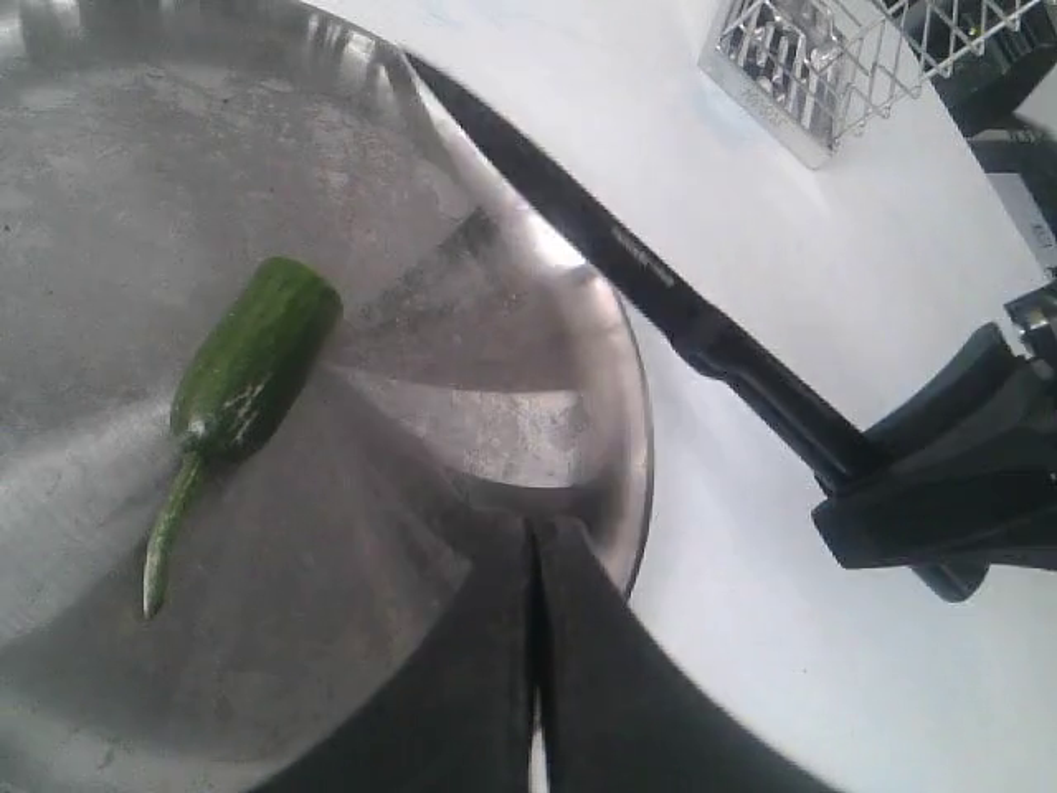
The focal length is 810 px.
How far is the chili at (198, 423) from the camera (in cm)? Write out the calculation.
Physical size ~ 2.2 cm
Opposite edges: (172, 406), (247, 455)
Size in pixels = sqrt((247 - 172)**2 + (455 - 406)**2) = 90 px
Depth = focal length * physical size / size in pixels = 810 * 2.2 / 90 = 19.8 cm
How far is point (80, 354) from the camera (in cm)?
22.3
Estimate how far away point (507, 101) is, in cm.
36.0
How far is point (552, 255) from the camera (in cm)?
32.0
